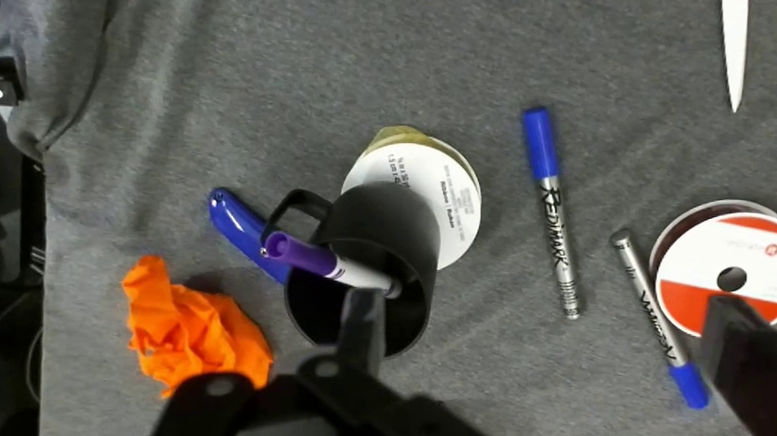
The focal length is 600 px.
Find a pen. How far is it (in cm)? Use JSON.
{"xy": [684, 372], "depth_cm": 48.2}
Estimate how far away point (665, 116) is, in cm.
40.4
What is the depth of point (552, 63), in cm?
39.4
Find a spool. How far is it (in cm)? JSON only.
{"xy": [727, 250], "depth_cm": 41.8}
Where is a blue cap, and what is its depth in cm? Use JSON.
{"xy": [536, 115], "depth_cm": 39.8}
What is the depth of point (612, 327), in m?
0.480
